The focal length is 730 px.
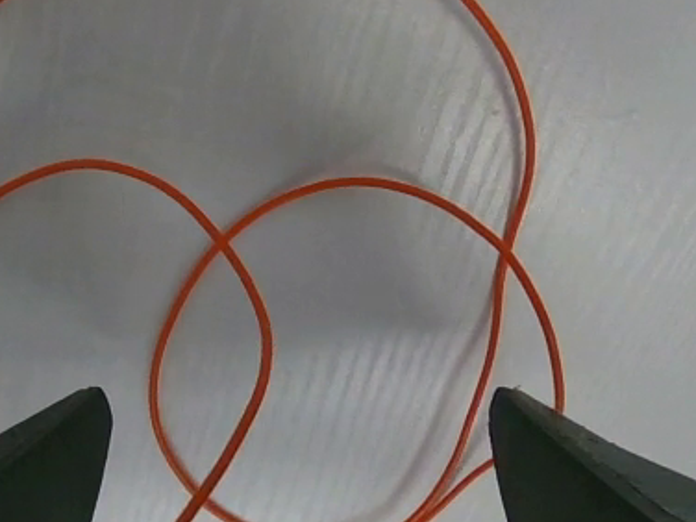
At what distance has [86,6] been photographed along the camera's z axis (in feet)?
0.459

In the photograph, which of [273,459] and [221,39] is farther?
[273,459]

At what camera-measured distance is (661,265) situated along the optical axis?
17.6 centimetres

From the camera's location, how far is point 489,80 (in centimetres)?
15.7

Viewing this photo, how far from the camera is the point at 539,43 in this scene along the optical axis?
15.6 centimetres

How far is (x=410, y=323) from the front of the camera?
170mm

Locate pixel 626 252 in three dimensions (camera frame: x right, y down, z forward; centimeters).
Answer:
(6.3, -0.2, 17.3)

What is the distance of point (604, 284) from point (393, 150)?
6.1cm

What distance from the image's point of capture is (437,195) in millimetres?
162

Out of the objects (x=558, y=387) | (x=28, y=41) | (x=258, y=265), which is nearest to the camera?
(x=28, y=41)

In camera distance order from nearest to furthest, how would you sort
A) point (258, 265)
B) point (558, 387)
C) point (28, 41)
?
point (28, 41), point (258, 265), point (558, 387)

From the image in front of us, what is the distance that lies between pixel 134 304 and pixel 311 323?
0.040m

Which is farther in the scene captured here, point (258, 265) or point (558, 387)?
point (558, 387)

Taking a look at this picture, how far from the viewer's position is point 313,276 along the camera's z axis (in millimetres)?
163

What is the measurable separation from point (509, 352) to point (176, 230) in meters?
0.084

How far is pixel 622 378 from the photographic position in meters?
0.184

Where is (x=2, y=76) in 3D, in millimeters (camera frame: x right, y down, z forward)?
(-69, -36, 141)

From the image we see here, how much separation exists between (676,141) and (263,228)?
0.093 meters

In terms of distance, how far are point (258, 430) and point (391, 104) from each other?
0.081 meters

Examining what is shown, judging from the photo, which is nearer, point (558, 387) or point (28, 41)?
point (28, 41)

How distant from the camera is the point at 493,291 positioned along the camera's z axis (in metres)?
0.171

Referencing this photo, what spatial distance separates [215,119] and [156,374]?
0.195 ft

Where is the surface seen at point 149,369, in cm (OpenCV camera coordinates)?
(-4.7, 2.5, 16.3)
